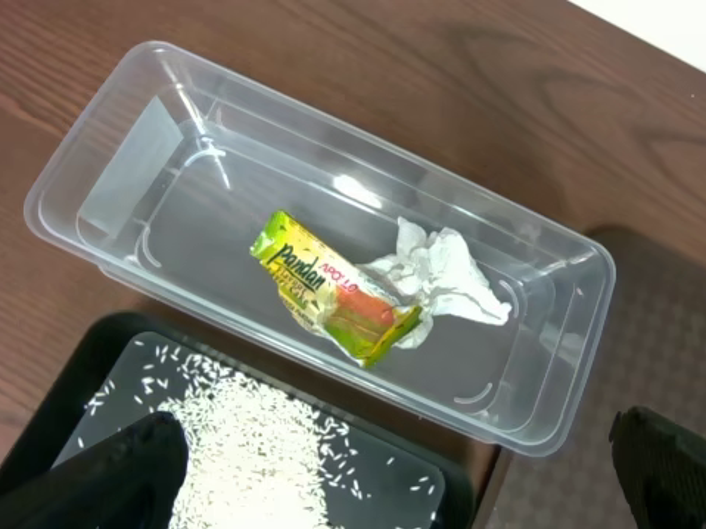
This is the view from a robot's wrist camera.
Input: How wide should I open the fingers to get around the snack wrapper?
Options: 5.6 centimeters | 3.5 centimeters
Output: 5.6 centimeters
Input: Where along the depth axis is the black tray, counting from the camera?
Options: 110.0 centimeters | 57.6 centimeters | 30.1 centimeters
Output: 30.1 centimeters
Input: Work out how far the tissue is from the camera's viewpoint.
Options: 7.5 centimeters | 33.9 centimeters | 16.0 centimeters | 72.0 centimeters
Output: 33.9 centimeters
